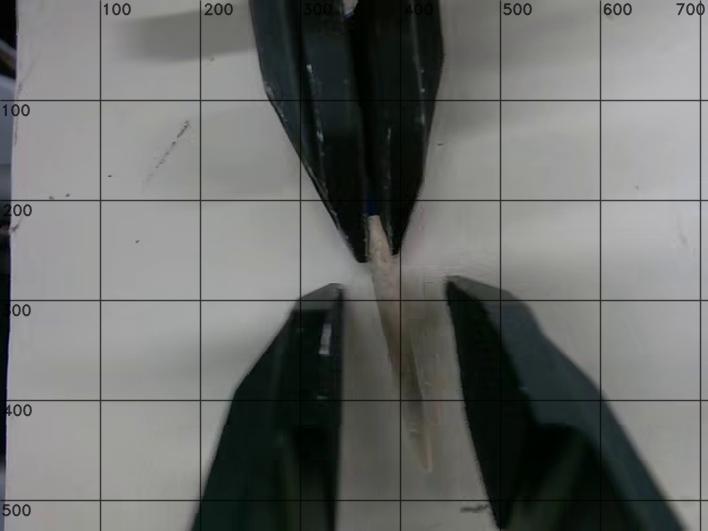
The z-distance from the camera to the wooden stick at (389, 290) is 9.9 cm.
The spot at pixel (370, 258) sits 9.7 cm from the camera.
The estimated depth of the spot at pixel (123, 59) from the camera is 12.3 cm.
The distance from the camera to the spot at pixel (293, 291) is 10.4 cm.
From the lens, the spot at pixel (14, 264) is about 10.8 cm away.
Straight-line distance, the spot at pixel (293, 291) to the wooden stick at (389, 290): 2.3 cm.
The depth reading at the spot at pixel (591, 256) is 10.6 cm.
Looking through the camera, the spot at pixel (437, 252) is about 10.6 cm away.
